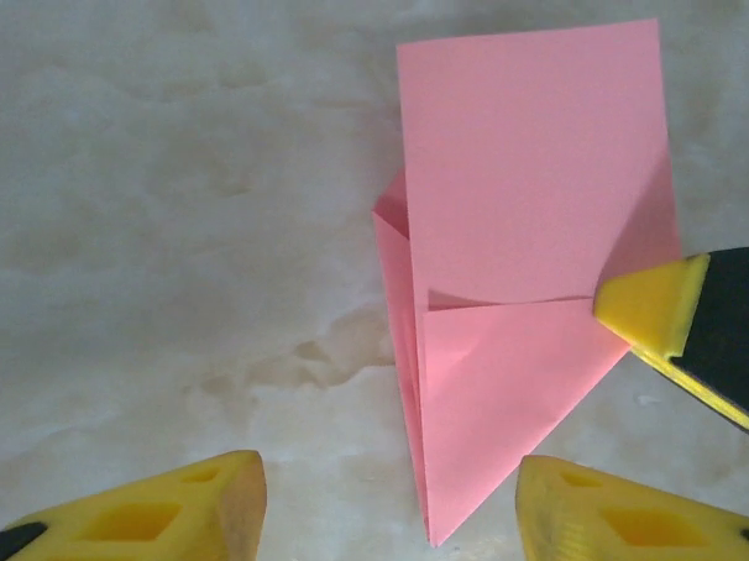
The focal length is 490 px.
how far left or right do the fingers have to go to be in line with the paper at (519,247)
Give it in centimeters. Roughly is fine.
My estimate is 5 centimeters to the right.

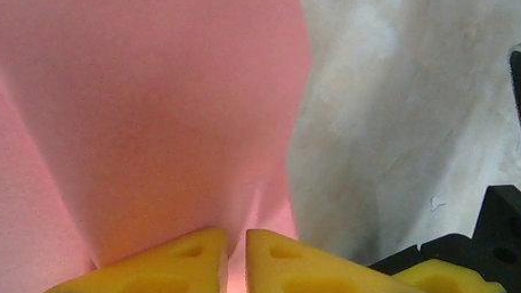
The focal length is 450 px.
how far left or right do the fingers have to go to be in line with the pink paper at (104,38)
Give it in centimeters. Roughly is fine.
My estimate is 2 centimeters to the left.

